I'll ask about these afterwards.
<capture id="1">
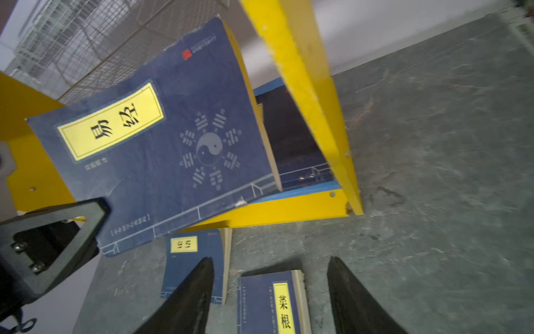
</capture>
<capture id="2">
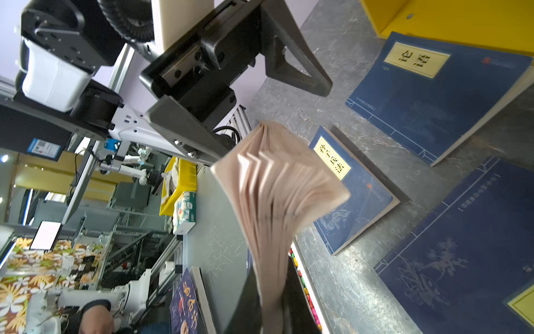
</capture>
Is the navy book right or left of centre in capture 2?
right

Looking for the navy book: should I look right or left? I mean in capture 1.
left

